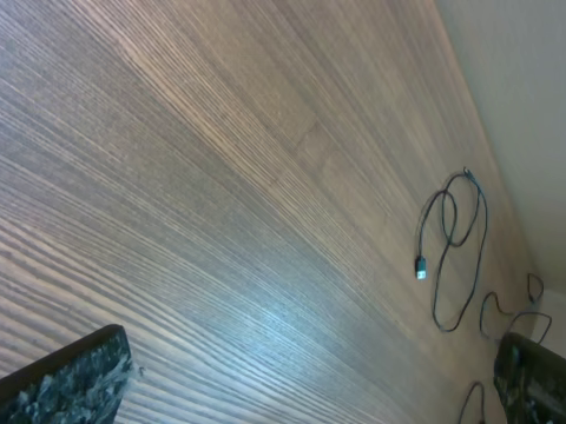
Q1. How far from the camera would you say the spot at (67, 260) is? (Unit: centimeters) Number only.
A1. 25.6

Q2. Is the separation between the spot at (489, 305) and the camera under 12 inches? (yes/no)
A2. No

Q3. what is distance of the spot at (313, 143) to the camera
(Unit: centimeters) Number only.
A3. 38.1

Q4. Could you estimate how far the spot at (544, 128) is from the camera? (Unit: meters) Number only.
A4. 0.581

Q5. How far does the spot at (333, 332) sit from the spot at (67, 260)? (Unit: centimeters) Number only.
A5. 28.2

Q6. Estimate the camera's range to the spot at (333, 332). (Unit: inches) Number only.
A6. 17.0

